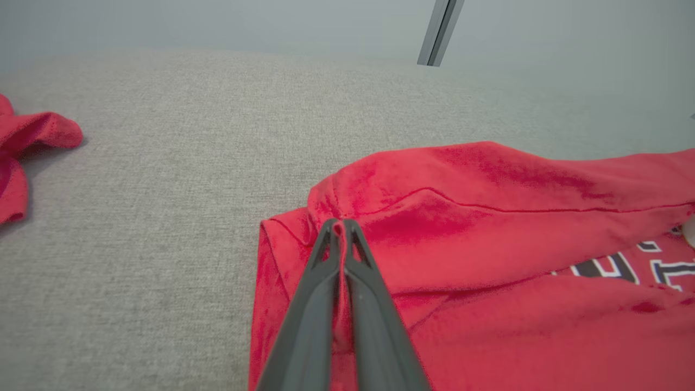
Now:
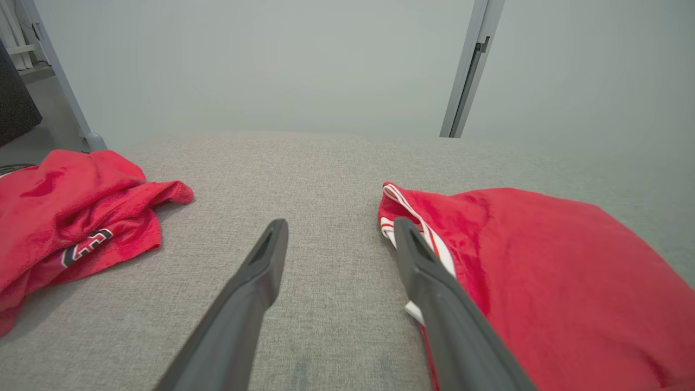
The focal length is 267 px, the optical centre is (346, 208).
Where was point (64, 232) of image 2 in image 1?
out of view
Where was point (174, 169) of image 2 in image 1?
[62, 98]
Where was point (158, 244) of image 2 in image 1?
[21, 213]
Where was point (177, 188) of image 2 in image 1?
[51, 124]
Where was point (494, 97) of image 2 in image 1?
[480, 23]
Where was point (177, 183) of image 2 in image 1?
[49, 117]
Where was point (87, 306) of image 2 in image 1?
out of view
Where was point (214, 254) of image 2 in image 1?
[112, 224]
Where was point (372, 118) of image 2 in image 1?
[339, 41]
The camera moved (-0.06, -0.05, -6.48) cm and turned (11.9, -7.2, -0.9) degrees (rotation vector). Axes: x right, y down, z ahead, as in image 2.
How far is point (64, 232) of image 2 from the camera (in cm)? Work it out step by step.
Match in image 1: out of view, so can't triangulate
Estimated depth ≈ 17.3 cm
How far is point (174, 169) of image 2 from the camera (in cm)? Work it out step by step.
Match in image 1: (62, 98)
Lens distortion: too large to triangulate
Estimated depth ≈ 31.7 cm
